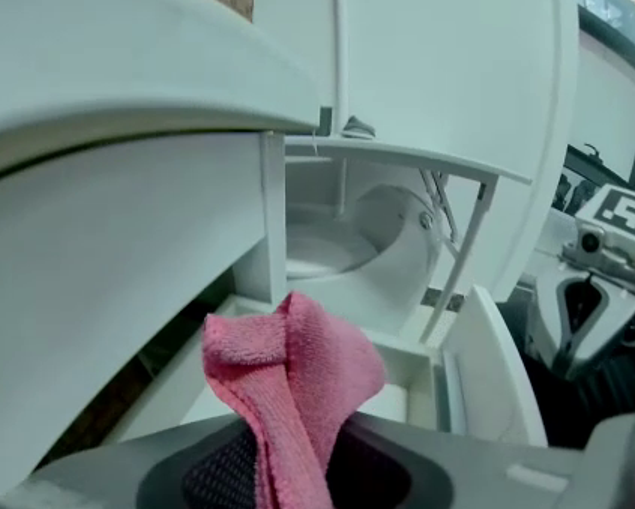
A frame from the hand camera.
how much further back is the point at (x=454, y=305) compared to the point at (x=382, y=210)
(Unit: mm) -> Around 338 mm
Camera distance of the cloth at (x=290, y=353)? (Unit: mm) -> Around 83 mm
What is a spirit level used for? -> A spirit level is used to check whether a surface is perfectly horizontal or vertical.
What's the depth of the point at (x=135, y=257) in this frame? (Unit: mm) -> Around 76 mm
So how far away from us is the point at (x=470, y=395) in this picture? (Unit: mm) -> Around 126 mm
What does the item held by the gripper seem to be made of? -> It seems to be made of a soft, fuzzy fabric, like microfibre or terry cloth.
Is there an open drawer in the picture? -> Yes, a white drawer is pulled open below the cabinet.
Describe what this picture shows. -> A gripper holds a pink cloth above an open white drawer, with white cabinets around it and part of a robotic device on the right.
